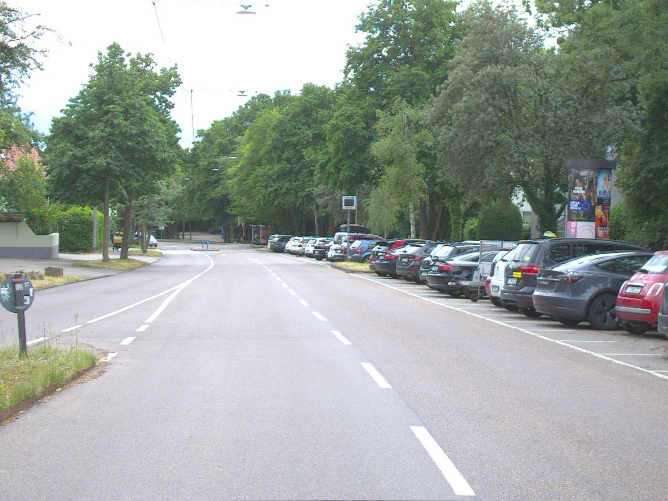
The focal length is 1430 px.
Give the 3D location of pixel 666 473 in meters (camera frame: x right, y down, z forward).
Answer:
(2.21, 1.47, 9.49)

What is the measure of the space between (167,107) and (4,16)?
42.8 metres

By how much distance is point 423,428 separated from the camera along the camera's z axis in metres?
11.3

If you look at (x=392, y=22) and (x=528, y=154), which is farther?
(x=392, y=22)

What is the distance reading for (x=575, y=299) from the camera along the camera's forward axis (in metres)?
25.4

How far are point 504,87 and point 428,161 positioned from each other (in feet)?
55.0

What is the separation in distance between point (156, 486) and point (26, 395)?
3.62 metres

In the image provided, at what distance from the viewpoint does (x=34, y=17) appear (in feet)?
96.4

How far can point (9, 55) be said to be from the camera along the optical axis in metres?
30.8

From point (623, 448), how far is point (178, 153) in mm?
53424

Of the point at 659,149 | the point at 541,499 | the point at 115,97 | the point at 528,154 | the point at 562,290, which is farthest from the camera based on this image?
the point at 115,97

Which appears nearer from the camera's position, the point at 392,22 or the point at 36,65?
the point at 36,65

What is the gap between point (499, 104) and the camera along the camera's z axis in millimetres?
47893

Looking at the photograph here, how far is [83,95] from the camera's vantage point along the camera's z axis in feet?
210

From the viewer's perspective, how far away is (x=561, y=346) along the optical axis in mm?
21305

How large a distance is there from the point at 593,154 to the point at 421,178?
18080 mm

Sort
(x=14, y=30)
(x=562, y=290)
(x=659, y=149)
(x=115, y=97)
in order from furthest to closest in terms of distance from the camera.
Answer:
(x=115, y=97)
(x=659, y=149)
(x=14, y=30)
(x=562, y=290)

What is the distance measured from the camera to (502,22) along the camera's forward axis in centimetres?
4972

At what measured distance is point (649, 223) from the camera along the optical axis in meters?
57.2

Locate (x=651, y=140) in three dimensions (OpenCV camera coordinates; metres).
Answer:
(11.73, -4.04, 52.78)

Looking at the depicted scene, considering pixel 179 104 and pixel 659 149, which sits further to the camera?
pixel 179 104

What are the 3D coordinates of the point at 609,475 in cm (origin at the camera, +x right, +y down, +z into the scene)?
(179, 145, 927)

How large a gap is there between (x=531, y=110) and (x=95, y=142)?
2032 cm
